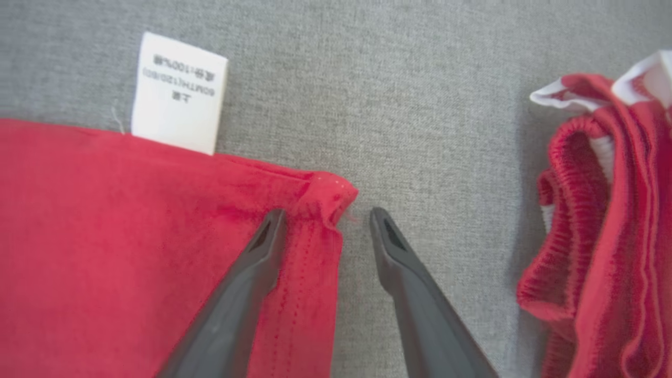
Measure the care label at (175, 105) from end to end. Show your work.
Physical span ≈ 3.6 cm
Edge pixels: (169, 144), (186, 44)
Span in the image = √((186 − 169)² + (144 − 44)²) = 101 px
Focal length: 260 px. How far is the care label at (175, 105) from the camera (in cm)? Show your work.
Depth = focal length × physical span ÷ span in the image = 260 × 3.6 ÷ 101 = 9.3 cm
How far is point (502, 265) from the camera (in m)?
0.116
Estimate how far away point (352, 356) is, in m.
0.104
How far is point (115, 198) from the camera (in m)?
0.090
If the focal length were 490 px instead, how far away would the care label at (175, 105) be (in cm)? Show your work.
Depth = focal length × physical span ÷ span in the image = 490 × 3.6 ÷ 101 = 17.5 cm
